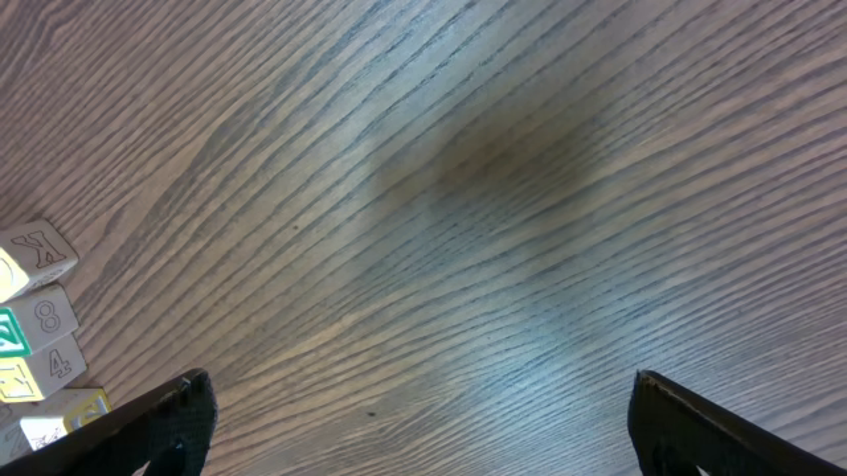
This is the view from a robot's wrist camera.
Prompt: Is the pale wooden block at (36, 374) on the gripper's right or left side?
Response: left

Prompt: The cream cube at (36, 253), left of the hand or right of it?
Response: left

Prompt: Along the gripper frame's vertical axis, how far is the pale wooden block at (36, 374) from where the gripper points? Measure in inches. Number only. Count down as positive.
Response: 4.1

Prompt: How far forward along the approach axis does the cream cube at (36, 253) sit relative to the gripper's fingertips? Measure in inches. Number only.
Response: 5.2

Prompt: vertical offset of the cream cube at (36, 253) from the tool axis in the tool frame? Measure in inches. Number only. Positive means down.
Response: 1.3

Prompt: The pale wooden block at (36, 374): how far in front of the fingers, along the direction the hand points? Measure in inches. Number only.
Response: 4.6

